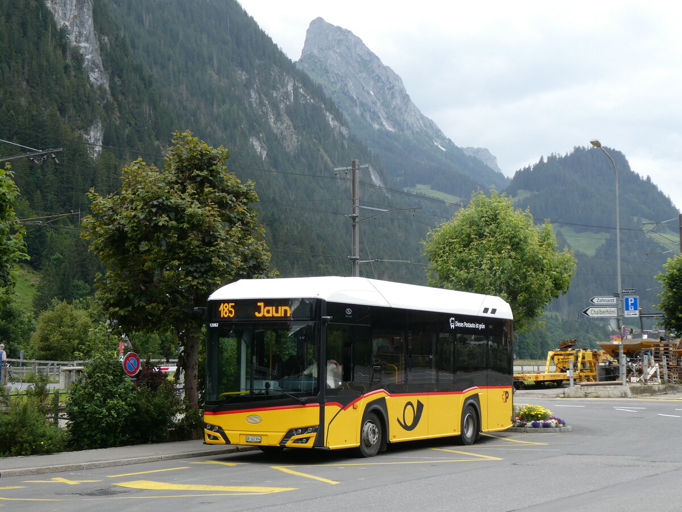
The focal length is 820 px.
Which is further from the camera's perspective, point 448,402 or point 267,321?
point 448,402

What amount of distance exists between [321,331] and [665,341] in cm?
3420

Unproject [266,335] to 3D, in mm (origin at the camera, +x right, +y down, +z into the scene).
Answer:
(-1248, 1344, 13727)

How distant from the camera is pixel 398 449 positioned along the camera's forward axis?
54.3ft

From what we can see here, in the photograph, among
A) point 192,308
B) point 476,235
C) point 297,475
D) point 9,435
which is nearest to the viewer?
point 297,475

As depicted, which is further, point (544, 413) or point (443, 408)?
point (544, 413)

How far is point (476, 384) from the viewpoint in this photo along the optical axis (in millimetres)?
17984

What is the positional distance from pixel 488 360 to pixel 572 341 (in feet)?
90.1

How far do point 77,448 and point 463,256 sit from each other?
24083 millimetres

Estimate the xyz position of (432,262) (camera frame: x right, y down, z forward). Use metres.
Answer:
(4.41, 0.32, 39.41)

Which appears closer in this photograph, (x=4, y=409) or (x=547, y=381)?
(x=4, y=409)

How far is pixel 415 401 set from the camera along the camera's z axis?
15.7 meters

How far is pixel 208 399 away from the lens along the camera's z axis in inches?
553

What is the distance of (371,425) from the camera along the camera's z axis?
14633mm

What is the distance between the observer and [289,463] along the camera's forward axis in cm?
1391

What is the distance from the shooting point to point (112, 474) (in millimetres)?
12578

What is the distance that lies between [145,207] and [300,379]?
588 cm

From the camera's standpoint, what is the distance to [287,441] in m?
13.3

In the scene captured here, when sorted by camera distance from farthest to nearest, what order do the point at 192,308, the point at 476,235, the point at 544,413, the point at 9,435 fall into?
the point at 476,235 > the point at 544,413 > the point at 192,308 > the point at 9,435

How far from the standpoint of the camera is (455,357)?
56.5ft

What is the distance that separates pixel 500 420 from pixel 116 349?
8787 mm

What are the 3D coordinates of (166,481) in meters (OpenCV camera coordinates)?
(-2.49, 3.22, 11.65)

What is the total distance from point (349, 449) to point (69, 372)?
17.6 meters
